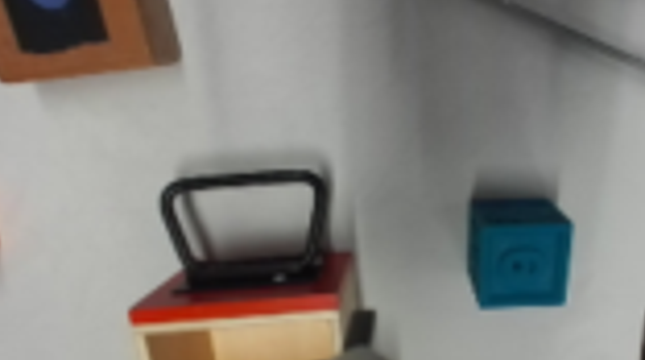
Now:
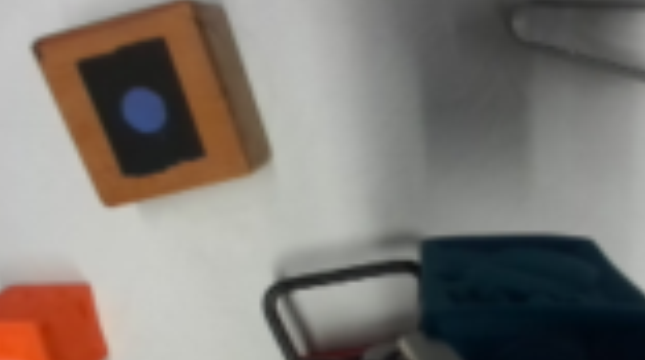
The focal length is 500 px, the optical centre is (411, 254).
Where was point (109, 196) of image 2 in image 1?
[5, 72]
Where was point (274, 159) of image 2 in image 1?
[184, 58]
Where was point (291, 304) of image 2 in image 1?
[190, 205]
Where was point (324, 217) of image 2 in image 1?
[232, 124]
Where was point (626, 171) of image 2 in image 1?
[518, 111]
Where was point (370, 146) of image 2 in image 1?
[281, 57]
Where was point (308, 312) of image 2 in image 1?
[207, 215]
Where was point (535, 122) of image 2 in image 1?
[439, 53]
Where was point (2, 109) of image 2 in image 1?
out of view
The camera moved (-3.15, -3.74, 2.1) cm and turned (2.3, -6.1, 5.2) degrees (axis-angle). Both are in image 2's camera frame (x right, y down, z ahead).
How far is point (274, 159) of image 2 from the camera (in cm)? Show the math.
In image 1: (184, 58)
Lens distortion: small
Corrected for the turn = (184, 58) rotated by (-2.3, 6.1, -5.2) degrees = (233, 106)
Parallax in y = 106 − 159 = -53 px
Pixels from centre = 106 − 254 = -148 px
Depth = (focal length × move down − pixels from centre × move ahead) / parallax = (500 × (-3.74) − (-148) × 2.1) / (-53) = (-1870 − (-310.8)) / (-53) = -1559.2 / (-53) = 29.4 cm
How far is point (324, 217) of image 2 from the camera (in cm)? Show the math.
In image 1: (232, 124)
Lens distortion: small
Corrected for the turn = (232, 124) rotated by (-2.3, 6.1, -5.2) degrees = (282, 163)
Parallax in y = 163 − 217 = -54 px
Pixels from centre = 163 − 254 = -91 px
Depth = (focal length × move down − pixels from centre × move ahead) / parallax = (500 × (-3.74) − (-91) × 2.1) / (-54) = (-1870 − (-191.1)) / (-54) = -1678.9 / (-54) = 31.1 cm
